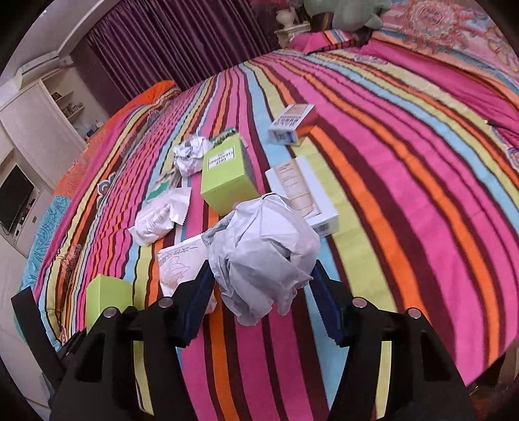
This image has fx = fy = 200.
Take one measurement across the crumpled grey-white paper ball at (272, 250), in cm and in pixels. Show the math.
Physical size ≈ 5.6 cm
Edge pixels: (221, 293), (306, 222)
Apparent size = √((306 − 221)² + (293 − 222)²) = 111 px
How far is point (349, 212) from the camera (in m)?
0.183
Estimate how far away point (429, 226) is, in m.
0.138
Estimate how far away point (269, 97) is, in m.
0.426
